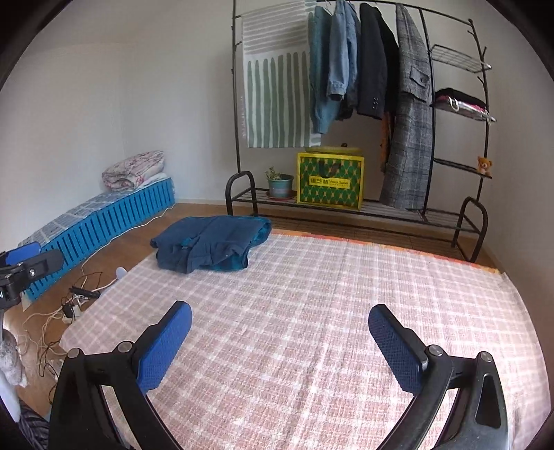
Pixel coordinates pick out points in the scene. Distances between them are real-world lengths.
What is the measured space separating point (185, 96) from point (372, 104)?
1.61 metres

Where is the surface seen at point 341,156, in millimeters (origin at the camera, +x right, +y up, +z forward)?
(299, 388, 915)

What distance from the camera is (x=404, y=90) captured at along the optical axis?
1.739ft

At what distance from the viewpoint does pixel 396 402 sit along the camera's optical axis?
200 millimetres

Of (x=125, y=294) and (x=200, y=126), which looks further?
(x=200, y=126)

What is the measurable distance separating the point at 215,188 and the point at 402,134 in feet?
5.09

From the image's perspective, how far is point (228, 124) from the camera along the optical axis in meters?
1.47

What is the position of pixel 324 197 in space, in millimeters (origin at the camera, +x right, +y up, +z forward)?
(232, 211, 1035)

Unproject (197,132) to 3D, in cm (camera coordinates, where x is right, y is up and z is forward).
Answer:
(-69.8, 92.8, 158.6)

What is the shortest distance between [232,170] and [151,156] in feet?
2.90

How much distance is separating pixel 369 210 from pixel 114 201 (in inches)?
74.25

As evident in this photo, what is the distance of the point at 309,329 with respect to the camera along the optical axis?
341 millimetres

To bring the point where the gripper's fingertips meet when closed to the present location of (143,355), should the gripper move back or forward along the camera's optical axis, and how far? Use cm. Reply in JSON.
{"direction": "back", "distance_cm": 7.0}

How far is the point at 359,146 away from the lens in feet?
3.45

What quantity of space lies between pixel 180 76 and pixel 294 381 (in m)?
2.19

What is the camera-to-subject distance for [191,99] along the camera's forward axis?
1.44m

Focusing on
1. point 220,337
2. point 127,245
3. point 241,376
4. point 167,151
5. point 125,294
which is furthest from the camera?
point 167,151

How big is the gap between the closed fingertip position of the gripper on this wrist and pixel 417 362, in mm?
90

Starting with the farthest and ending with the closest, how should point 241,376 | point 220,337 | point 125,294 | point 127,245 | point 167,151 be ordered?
point 167,151 → point 127,245 → point 125,294 → point 220,337 → point 241,376

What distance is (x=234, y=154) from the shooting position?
5.209ft

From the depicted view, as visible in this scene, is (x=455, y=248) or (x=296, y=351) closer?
(x=296, y=351)

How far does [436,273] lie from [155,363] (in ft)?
1.96

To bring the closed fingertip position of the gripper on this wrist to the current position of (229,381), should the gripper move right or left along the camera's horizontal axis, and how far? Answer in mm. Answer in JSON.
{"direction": "left", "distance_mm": 73}

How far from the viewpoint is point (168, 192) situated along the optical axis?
1912 mm

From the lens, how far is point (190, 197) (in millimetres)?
1948

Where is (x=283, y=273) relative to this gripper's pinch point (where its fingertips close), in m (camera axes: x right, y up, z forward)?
(0.012, -0.041, 0.354)

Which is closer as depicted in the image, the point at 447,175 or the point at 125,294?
the point at 125,294
